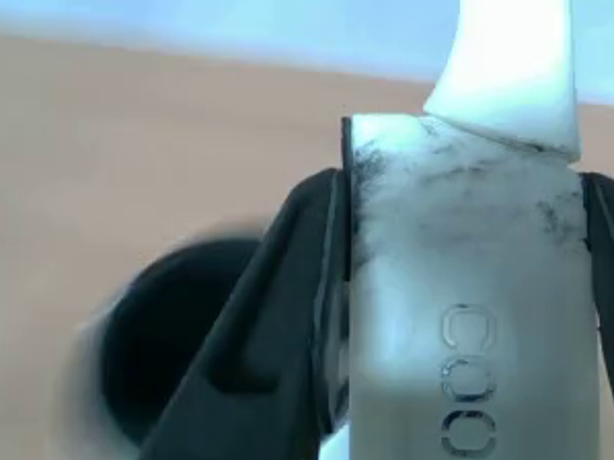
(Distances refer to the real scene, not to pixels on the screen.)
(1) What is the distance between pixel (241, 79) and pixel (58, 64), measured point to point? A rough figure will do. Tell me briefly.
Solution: Straight-line distance, pixel (241, 79) to pixel (58, 64): 28 cm.
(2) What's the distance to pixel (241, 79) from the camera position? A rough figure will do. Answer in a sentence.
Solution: In camera coordinates, pixel (241, 79) has a depth of 85 cm.
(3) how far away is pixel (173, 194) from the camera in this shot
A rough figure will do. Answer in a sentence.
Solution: Looking through the camera, pixel (173, 194) is about 73 cm away.
